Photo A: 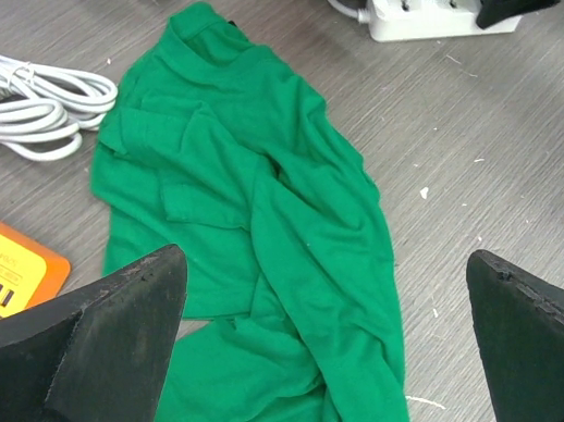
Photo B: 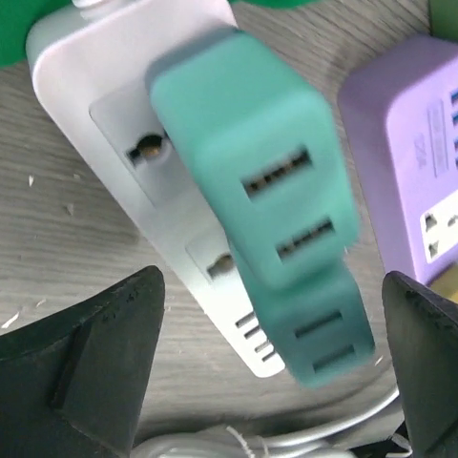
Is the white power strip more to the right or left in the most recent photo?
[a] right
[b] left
[b]
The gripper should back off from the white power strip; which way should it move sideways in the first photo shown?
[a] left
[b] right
[a]
